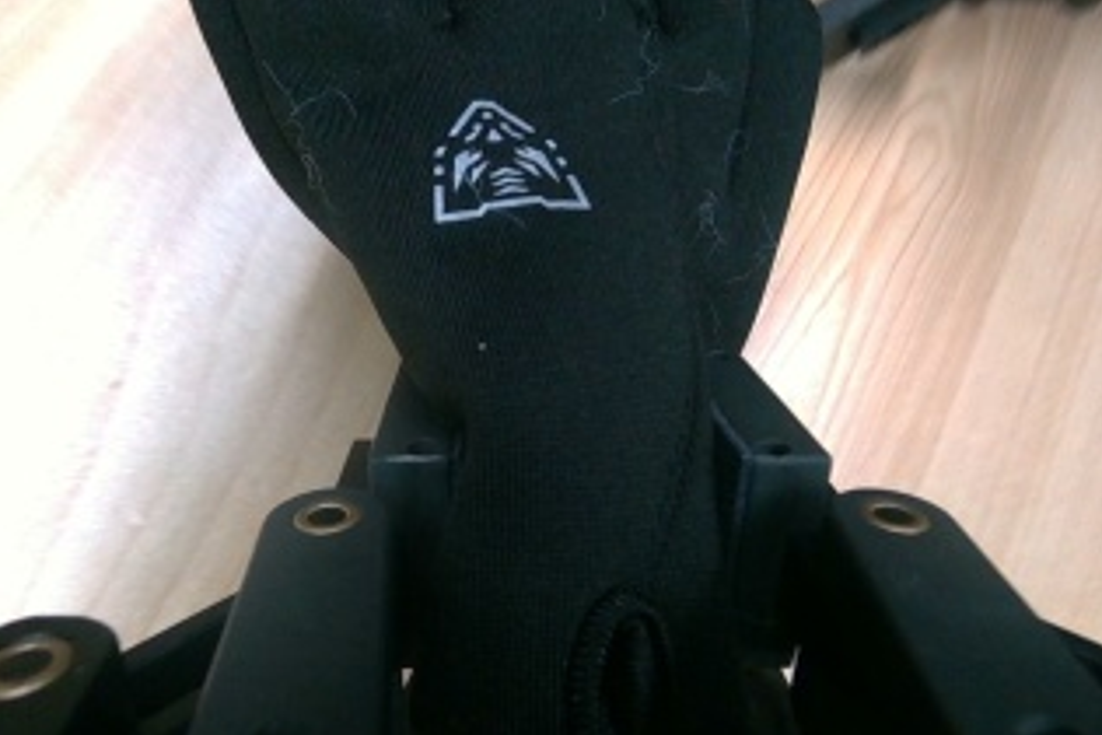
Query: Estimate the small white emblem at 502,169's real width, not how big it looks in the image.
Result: 0.6 in
